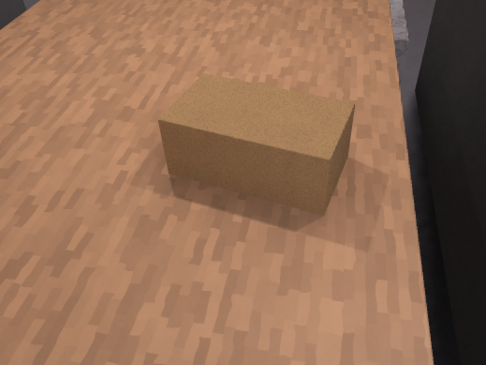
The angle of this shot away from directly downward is 47°.
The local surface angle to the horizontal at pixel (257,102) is 0°.
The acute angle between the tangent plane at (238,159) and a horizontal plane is 90°.
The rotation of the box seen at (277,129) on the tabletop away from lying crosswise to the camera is 24°.
